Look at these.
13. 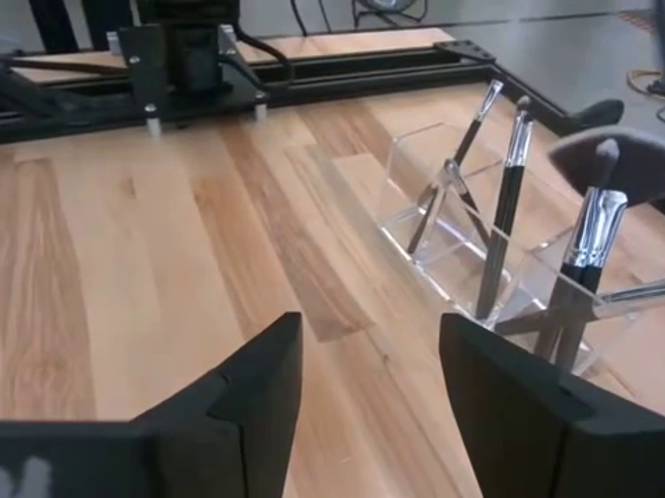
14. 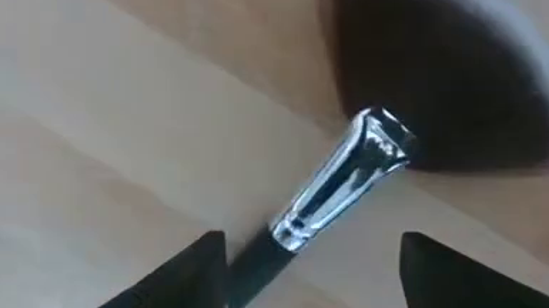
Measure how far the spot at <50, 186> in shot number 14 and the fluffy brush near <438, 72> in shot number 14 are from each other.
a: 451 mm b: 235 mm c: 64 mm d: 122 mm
d: 122 mm
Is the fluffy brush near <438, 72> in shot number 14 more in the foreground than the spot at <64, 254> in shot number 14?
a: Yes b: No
a: Yes
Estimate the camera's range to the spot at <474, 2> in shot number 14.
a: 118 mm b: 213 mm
a: 118 mm
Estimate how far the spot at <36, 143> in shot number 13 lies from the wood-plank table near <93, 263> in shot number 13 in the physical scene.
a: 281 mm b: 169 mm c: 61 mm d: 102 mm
b: 169 mm
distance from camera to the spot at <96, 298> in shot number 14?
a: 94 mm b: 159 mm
b: 159 mm
